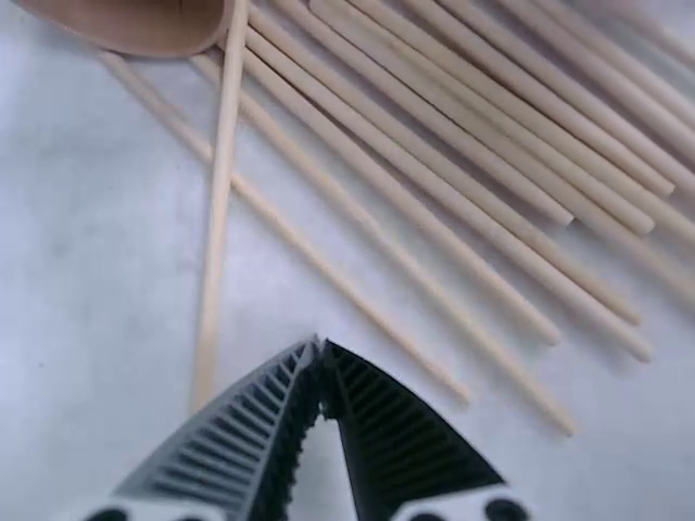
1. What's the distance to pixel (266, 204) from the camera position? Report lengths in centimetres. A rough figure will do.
15 centimetres
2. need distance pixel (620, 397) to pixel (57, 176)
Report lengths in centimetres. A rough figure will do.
18 centimetres
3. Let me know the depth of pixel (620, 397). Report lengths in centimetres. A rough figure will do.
13 centimetres
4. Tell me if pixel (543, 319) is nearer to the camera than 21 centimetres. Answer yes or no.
Yes
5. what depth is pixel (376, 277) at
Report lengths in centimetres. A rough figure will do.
14 centimetres
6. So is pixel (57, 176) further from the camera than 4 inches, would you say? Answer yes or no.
Yes
